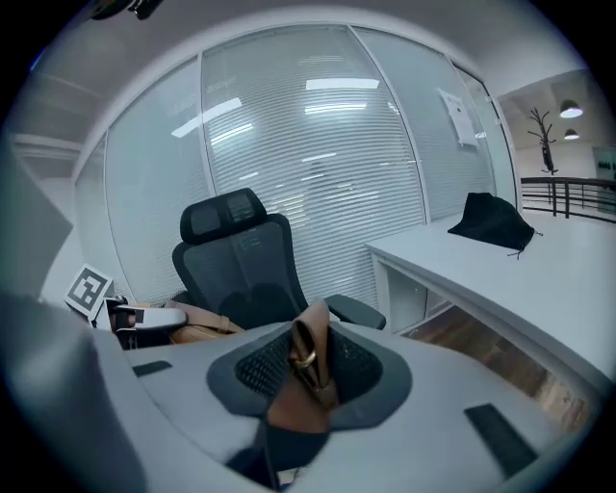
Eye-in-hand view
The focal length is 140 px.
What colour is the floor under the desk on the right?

The floor there is brown.

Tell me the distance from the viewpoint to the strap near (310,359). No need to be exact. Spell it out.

Nine centimetres

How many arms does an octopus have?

An octopus has eight arms.

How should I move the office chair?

Push it gently by its backrest so that it rolls without bumping the desks.

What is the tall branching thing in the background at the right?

It looks like a coat stand.

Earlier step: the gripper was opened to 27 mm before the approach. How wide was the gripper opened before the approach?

It was opened to 27 mm.

